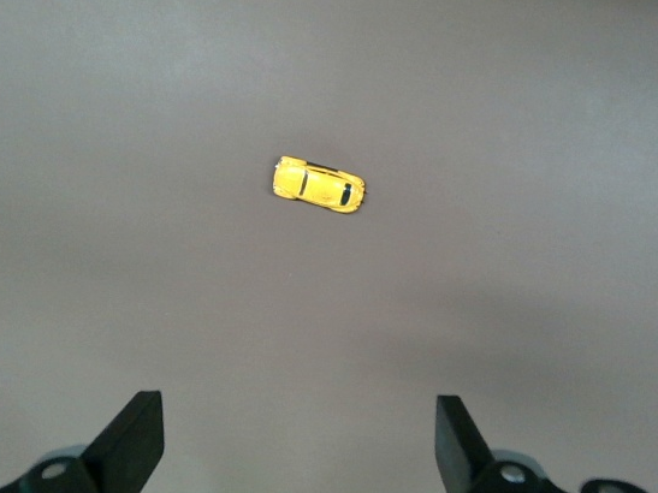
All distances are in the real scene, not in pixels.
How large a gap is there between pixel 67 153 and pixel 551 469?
745 millimetres

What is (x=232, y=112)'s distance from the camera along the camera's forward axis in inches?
21.59

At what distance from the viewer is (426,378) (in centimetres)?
60.6

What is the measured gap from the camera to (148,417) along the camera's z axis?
0.464 feet

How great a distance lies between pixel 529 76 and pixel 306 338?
1.361 ft

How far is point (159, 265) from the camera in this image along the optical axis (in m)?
0.591

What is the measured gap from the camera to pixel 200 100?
54.7 cm

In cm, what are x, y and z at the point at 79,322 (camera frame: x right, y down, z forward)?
(-32.6, 10.0, 61.2)

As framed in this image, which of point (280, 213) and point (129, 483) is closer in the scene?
point (129, 483)

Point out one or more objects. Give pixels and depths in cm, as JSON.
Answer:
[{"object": "car", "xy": [319, 184], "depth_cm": 52.6}]

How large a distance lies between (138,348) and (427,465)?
0.417 meters

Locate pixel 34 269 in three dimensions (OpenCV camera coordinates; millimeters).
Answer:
(-379, 30, 600)

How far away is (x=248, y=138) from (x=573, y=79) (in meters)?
0.383

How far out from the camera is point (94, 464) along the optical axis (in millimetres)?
117

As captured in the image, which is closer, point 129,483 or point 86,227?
point 129,483

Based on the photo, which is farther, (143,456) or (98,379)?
(98,379)

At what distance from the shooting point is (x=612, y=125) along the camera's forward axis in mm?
531

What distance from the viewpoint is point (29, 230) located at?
0.589 m
